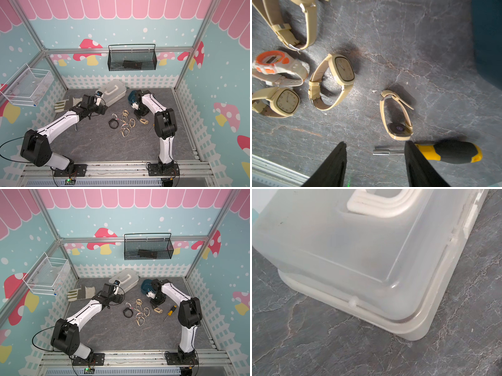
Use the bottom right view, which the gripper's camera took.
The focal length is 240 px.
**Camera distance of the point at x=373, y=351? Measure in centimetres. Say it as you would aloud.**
twenty-eight centimetres

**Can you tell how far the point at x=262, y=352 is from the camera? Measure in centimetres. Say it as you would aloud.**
thirty-three centimetres

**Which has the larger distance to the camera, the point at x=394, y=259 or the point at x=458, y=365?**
the point at x=458, y=365

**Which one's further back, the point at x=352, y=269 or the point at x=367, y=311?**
the point at x=367, y=311

